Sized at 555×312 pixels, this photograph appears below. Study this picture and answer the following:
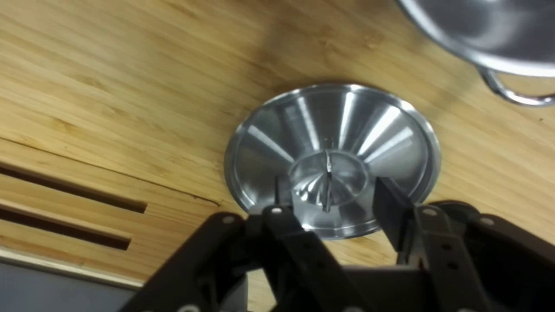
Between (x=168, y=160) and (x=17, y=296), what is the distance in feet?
0.312

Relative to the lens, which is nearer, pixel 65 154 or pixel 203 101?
pixel 203 101

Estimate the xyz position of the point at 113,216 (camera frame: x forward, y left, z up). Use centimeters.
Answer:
(18.7, 9.7, -3.5)

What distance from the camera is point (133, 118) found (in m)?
0.179

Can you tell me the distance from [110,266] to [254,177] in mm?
90

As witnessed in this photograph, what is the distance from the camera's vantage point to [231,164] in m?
0.190

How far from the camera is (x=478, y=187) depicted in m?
0.193

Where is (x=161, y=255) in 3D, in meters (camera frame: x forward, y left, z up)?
(0.180, 0.066, -0.055)

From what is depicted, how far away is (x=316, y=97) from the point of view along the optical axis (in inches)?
6.14

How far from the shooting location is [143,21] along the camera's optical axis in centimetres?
14.3

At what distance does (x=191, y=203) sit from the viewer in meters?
0.212

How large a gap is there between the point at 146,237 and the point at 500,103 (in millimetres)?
200

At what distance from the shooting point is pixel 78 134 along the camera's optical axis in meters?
0.190

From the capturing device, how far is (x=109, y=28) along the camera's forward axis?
5.74 inches

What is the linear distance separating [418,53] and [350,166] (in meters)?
0.068

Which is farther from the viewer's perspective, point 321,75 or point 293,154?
point 293,154

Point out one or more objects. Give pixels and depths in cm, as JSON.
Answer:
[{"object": "silver lid", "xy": [329, 125], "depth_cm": 16.5}]

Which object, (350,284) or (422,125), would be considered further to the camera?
(422,125)
